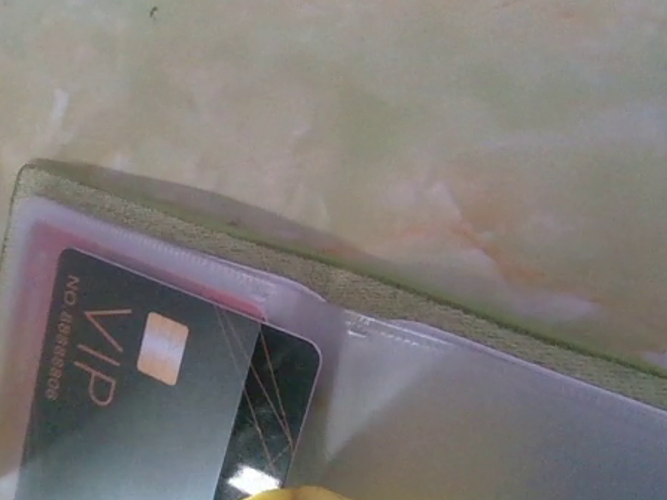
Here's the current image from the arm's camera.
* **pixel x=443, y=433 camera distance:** 0.094 m
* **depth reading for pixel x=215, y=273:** 0.104 m
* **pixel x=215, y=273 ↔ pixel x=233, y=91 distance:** 0.033 m
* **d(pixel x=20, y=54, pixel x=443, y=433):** 0.115 m
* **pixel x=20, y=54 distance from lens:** 0.122 m
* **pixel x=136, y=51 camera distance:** 0.113 m
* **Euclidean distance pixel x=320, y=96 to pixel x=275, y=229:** 0.024 m
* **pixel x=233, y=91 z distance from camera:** 0.106 m
